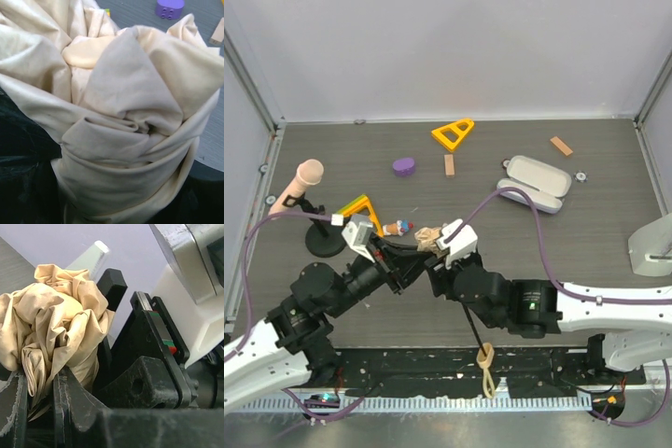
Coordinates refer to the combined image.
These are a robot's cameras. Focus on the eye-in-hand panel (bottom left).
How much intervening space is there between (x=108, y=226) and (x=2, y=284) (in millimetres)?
319

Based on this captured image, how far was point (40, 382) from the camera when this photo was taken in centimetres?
12.1

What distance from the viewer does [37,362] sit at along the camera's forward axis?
0.394 feet

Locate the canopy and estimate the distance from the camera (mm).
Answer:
(51, 321), 121 mm

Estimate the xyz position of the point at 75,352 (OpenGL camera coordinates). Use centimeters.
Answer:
(-1.8, -0.8, -13.4)

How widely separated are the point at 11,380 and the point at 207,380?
11.9cm

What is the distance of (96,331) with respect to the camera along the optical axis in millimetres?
133

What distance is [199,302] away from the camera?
0.141 m

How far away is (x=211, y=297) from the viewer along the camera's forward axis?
5.38 inches

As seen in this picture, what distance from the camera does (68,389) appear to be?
0.105m

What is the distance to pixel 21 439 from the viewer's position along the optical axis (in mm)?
74

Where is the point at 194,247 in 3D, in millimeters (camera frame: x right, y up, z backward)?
(32, 35, -118)

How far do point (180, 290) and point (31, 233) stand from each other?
75.4 centimetres

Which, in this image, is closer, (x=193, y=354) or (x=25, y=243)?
(x=193, y=354)

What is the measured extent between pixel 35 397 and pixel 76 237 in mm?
721

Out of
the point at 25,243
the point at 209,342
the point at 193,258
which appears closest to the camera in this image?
the point at 193,258

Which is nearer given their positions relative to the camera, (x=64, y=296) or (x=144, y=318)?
(x=64, y=296)

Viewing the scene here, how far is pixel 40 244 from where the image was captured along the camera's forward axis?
31.70 inches
